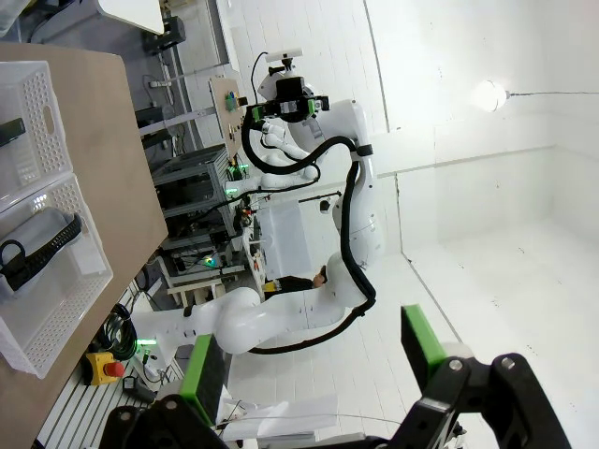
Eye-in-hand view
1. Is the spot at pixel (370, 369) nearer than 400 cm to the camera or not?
Yes.
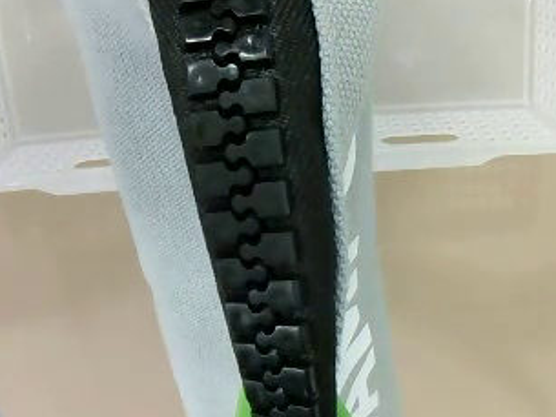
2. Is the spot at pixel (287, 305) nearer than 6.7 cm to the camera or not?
No.
